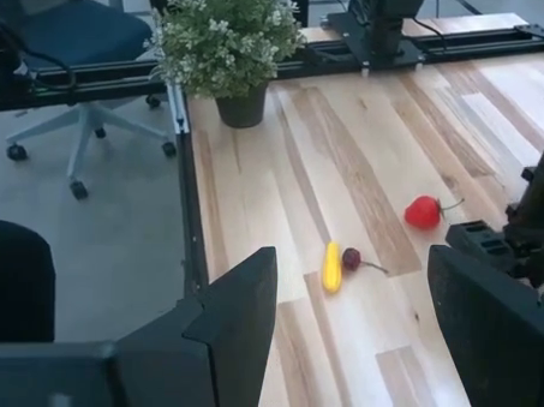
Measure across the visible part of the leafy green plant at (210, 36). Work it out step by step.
Physical span ≈ 17.8 cm
Opposite edges: (153, 36), (302, 36)
Span in the image = 302 − 153 = 149 px
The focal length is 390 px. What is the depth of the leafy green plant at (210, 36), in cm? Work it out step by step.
Depth = focal length × physical span ÷ span in the image = 390 × 17.8 ÷ 149 = 46.6 cm
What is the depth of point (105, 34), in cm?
140.4
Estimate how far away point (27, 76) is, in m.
0.576
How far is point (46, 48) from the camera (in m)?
1.322
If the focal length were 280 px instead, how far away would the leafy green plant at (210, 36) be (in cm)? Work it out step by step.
Depth = focal length × physical span ÷ span in the image = 280 × 17.8 ÷ 149 = 33.4 cm
